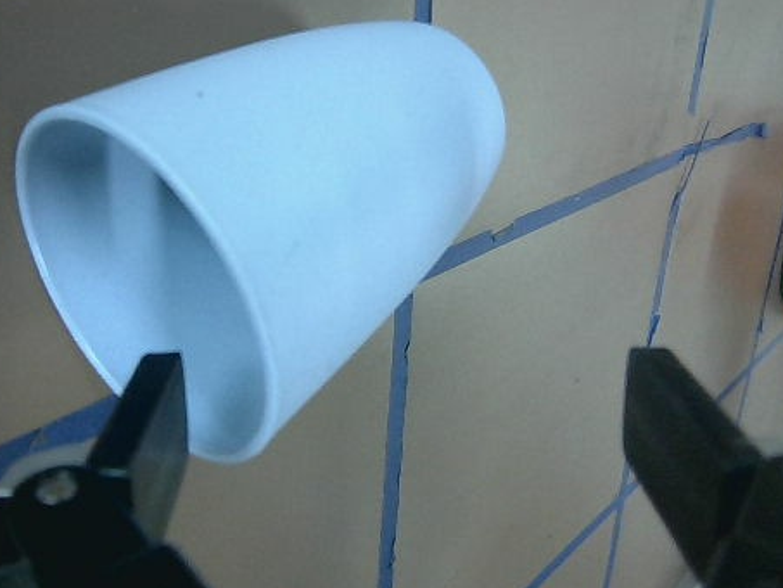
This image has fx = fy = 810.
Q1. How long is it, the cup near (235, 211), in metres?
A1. 0.107 m

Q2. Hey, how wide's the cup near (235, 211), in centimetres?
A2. 7.2 cm

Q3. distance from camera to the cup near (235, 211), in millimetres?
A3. 136 mm

